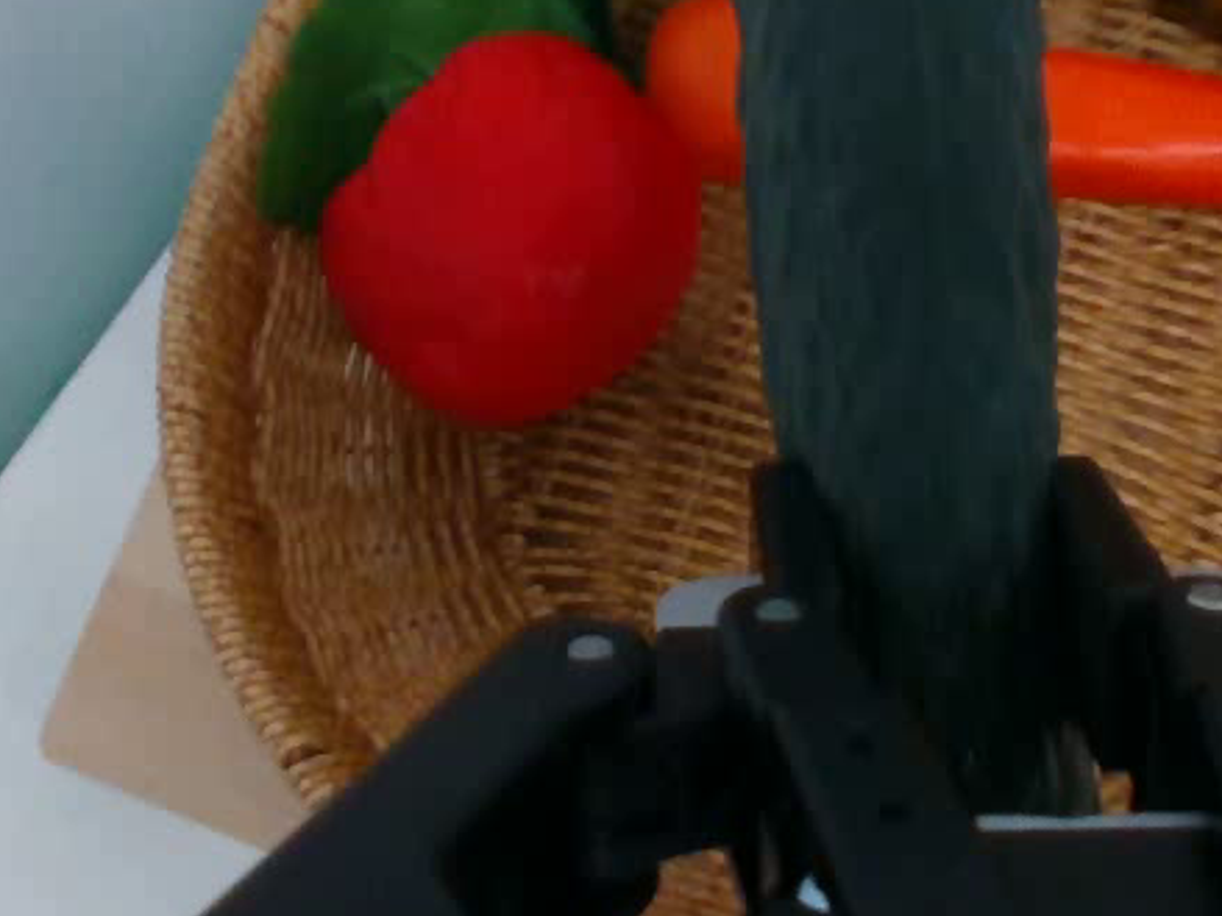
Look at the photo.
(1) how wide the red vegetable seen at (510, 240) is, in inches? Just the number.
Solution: 3.1
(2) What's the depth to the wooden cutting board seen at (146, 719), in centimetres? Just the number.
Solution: 39.2
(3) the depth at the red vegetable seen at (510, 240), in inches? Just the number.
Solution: 13.6
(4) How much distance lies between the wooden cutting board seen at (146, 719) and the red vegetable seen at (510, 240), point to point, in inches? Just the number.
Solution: 5.8
